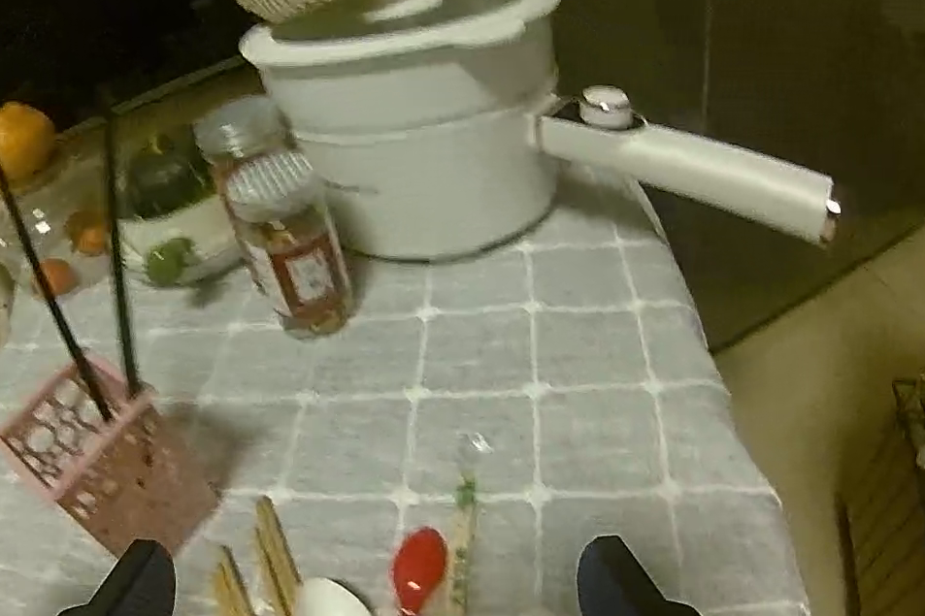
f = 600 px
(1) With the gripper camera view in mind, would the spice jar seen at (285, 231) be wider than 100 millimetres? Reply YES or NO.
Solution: NO
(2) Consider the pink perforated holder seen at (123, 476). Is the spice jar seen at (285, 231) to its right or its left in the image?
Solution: right
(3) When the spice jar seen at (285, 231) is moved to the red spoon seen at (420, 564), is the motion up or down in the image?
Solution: down
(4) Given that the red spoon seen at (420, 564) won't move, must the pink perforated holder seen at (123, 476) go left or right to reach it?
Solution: right
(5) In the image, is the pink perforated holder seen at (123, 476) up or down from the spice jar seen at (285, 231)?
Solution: down
